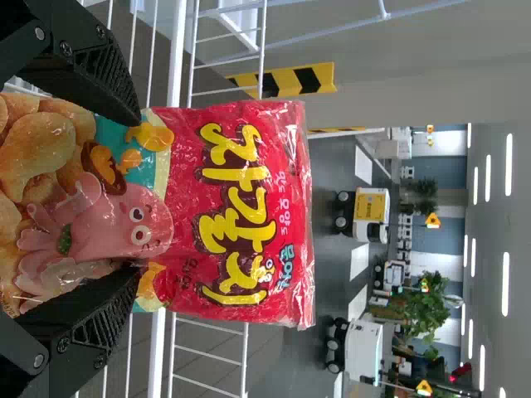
At full length, the red plastic snack bag near (238, 257) measures close to 129 millimeters.
In reality, the red plastic snack bag near (238, 257) is 86 millimeters wide.
Seen from the camera, the red plastic snack bag near (238, 257) lies at a depth of 183 millimeters.
